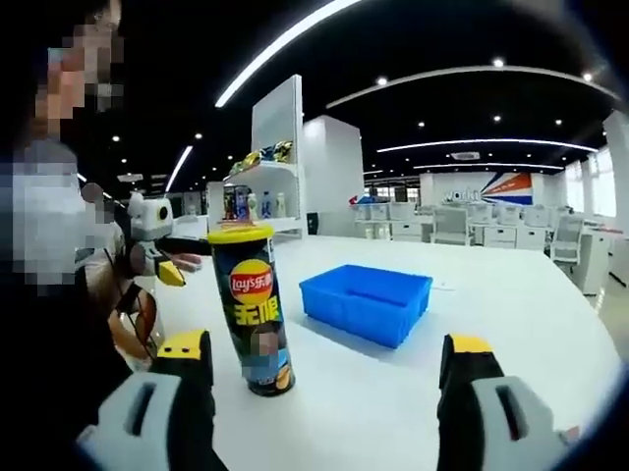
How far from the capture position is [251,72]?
159.9 cm

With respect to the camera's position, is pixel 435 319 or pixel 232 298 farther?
pixel 435 319

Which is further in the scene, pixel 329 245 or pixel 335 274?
pixel 329 245

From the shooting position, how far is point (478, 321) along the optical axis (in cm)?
29.8

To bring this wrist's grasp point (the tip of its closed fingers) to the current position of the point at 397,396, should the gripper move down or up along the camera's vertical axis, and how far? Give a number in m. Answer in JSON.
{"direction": "down", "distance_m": 0.144}

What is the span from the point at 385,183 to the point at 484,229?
13.312 ft

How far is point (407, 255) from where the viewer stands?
0.832 metres

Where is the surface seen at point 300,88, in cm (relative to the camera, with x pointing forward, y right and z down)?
(133.6, -20.3, -117.1)

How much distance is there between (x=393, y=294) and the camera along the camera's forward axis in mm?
436

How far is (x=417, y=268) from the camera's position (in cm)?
66.4

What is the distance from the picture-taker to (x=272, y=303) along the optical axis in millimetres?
191

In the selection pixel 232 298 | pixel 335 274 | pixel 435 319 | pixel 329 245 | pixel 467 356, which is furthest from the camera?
pixel 329 245

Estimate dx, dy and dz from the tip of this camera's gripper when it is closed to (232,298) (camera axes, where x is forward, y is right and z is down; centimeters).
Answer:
(4.3, -9.7, 0.3)

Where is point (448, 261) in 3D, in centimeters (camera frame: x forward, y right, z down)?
(68.9, 47.1, 10.0)

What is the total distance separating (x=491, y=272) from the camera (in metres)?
0.512

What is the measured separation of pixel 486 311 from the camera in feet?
1.054

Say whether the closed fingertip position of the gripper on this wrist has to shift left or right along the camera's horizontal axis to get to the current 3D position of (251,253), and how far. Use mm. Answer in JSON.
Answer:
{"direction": "left", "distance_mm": 77}

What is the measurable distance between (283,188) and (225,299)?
4.500 feet

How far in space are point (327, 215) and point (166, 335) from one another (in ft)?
9.348

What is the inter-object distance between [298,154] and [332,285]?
3.793ft

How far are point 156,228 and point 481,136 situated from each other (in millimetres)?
5708

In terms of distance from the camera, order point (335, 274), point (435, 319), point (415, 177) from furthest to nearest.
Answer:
point (415, 177) > point (335, 274) > point (435, 319)

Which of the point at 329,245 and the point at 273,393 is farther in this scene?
the point at 329,245

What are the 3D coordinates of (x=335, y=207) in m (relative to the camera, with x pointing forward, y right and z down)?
(3.226, 0.156, -0.439)

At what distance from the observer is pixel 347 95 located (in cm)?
273.2

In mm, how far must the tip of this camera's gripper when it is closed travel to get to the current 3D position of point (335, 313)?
244

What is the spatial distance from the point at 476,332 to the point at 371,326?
0.202 m
